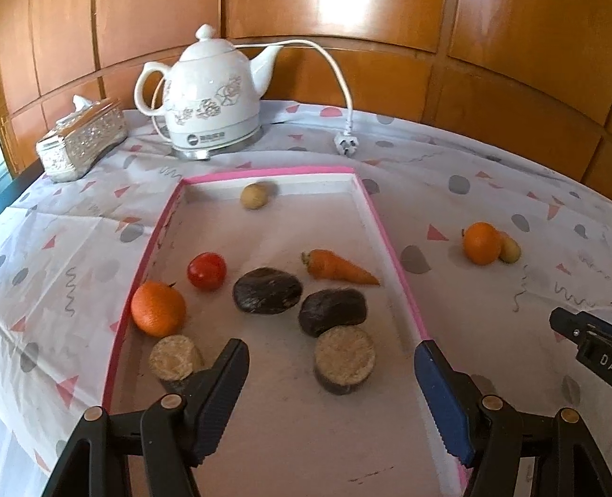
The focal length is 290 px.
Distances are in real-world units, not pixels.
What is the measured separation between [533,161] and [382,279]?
1.550 ft

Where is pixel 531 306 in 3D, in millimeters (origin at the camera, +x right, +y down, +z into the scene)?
(209, 52, 205)

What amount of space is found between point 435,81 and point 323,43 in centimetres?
20.0

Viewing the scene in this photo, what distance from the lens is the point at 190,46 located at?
0.318 m

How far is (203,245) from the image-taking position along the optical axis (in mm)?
248

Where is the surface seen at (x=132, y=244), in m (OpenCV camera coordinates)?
(-0.177, -0.007, 0.257)

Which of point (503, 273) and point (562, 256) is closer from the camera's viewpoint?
point (503, 273)

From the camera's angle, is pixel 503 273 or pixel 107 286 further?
pixel 503 273

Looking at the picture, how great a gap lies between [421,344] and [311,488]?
0.328 ft

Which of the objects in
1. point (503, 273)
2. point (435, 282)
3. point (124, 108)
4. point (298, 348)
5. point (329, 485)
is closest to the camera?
point (329, 485)

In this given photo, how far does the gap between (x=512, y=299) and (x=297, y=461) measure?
0.223 meters

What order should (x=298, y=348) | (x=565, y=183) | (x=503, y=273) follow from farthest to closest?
(x=565, y=183), (x=503, y=273), (x=298, y=348)

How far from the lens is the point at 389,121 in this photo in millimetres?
432

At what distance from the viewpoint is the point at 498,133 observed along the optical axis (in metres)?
0.415

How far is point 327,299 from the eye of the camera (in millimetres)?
161

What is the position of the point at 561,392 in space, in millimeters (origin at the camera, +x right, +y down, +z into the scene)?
(199, 112, 138)

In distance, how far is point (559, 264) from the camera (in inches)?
9.97

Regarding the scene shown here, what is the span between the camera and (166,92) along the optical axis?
1.105ft

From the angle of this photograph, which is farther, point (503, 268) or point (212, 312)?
point (503, 268)

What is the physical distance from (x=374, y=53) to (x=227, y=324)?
458 millimetres

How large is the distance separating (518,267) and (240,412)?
290mm

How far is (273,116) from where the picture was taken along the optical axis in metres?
0.467

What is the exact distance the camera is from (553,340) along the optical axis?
0.176 m
